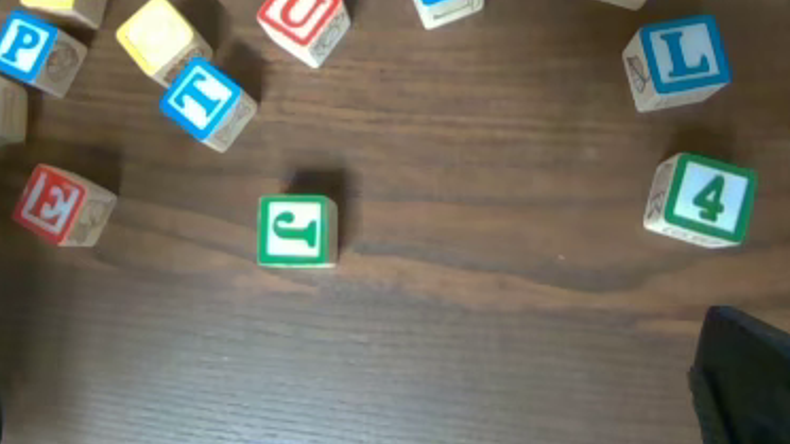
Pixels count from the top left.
### How far ahead of the fingertips is the blue-lettered block @ (676, 64), measured along the gripper's pointing direction (centimeters)? Leave out the unit.
19.8

### Give the distance from the end effector fingertips to the cube @ (699, 207). (Unit: centimeters) Leave out the unit.
22.9

### Please say if the blue-lettered block @ (676, 64) is on the left or right of the tool.
right

